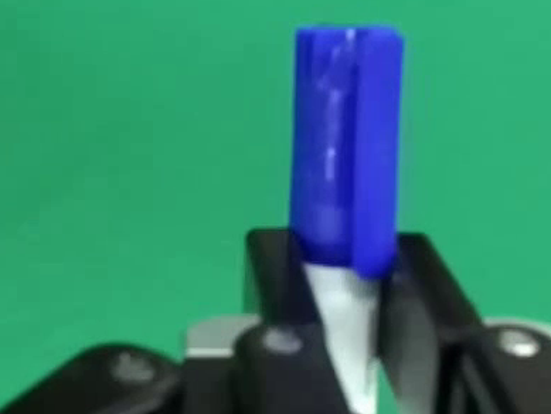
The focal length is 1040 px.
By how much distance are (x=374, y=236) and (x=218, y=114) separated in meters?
0.257

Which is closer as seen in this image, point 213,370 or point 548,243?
point 213,370

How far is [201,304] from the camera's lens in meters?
0.361

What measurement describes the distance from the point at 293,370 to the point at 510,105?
42.3 centimetres

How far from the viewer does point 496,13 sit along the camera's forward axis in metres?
0.561

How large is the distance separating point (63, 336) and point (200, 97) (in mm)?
128

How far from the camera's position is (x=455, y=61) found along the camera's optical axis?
52.0 cm

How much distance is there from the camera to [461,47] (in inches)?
20.75

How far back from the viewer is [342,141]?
0.531 feet

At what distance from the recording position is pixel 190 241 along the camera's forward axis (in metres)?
0.372

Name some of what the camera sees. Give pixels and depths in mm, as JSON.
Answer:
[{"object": "cap", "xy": [346, 150], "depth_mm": 162}]

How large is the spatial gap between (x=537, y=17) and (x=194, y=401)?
49.8 centimetres

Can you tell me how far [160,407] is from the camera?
115mm

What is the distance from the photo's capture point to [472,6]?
1.815ft

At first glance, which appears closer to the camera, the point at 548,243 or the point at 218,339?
the point at 218,339

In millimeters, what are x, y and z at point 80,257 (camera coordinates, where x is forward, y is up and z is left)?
(343, -17, 66)

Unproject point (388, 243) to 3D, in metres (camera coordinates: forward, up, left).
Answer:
(0.164, -0.006, -0.017)

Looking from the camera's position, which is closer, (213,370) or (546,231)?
(213,370)
